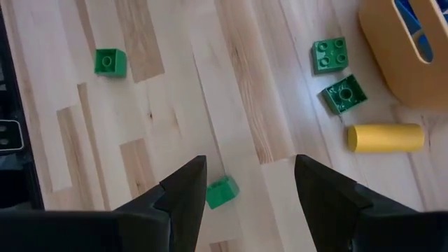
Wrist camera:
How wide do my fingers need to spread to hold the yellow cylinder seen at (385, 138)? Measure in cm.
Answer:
about 2.9 cm
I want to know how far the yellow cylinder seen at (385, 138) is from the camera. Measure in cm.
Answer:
about 22.5 cm
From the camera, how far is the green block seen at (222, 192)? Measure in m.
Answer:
about 0.249 m
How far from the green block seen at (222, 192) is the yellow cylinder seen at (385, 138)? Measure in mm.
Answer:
about 176 mm
